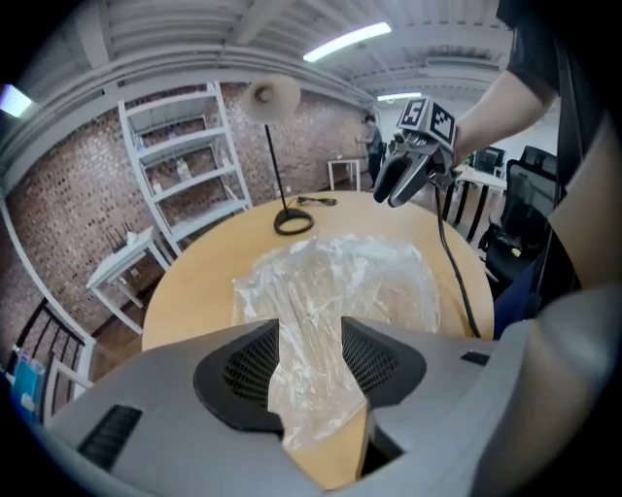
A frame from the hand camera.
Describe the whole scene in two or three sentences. A round wooden table stands in a room with a brick wall, with a lamp, a dark cable and a crumpled sheet or bag of clear plastic on it. A person's arm reaches in from the right near a second gripper that carries black and white markers. White shelves, small tables, chairs and another person can be seen in the background.
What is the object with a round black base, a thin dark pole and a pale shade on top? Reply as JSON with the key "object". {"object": "lamp"}
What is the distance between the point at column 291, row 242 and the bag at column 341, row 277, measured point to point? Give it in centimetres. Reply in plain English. Between the point at column 291, row 242 and the bag at column 341, row 277, the distance is 20.3 centimetres.
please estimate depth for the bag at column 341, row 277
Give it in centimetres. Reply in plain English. The estimated depth of the bag at column 341, row 277 from the camera is 28.6 centimetres.
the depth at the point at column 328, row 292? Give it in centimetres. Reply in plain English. The distance between the lens and the point at column 328, row 292 is 26.5 centimetres.
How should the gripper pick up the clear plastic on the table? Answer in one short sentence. Pinch a raised fold gently and lift slowly so the thin plastic doesn't tear or slip.
